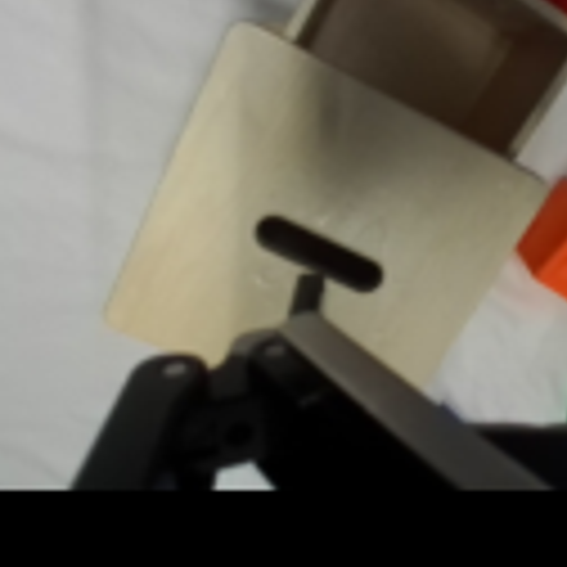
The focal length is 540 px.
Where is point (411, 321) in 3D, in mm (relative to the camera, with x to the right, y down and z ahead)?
(60, 18, 253)

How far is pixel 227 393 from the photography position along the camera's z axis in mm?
110

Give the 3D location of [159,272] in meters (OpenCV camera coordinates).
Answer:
(-0.054, -0.006, 0.256)

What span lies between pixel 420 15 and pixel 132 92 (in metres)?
0.173

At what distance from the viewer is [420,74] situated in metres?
0.295

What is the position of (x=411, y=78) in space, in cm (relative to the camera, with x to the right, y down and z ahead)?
(7.3, -11.8, 29.6)

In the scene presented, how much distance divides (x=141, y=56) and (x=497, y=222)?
222 millimetres

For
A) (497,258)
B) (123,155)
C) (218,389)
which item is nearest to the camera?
(218,389)

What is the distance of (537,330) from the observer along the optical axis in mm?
363

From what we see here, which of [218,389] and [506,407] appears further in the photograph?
[506,407]

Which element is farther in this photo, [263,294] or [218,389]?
[263,294]

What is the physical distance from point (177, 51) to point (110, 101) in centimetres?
5.1

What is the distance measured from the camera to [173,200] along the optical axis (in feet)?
0.789

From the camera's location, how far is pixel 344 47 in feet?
0.963

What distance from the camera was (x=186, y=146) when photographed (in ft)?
0.754

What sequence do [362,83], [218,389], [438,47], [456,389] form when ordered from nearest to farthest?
[218,389]
[362,83]
[438,47]
[456,389]

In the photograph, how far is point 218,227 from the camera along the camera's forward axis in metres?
0.243

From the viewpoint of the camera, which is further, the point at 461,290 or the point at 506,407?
the point at 506,407

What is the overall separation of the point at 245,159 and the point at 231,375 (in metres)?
0.135

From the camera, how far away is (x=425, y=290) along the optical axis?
24.6cm

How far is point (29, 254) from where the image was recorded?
37.9cm

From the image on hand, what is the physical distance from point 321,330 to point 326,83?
136mm
